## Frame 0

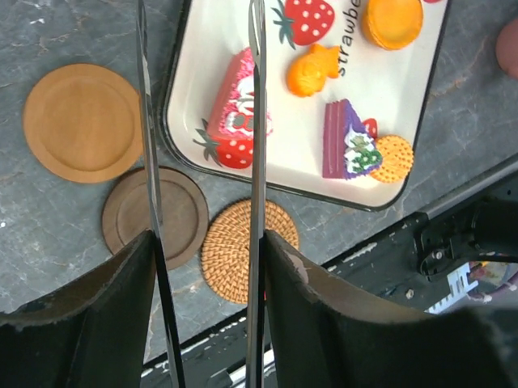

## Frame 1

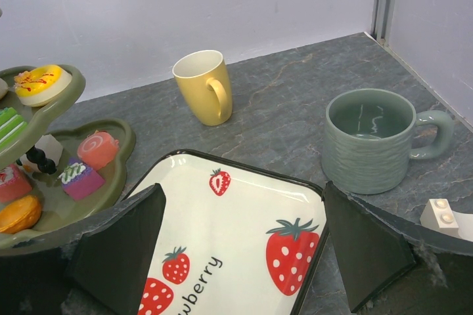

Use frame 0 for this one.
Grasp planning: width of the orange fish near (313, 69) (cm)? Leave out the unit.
3.1
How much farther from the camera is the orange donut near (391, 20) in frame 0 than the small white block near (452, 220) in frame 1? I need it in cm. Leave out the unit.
7.1
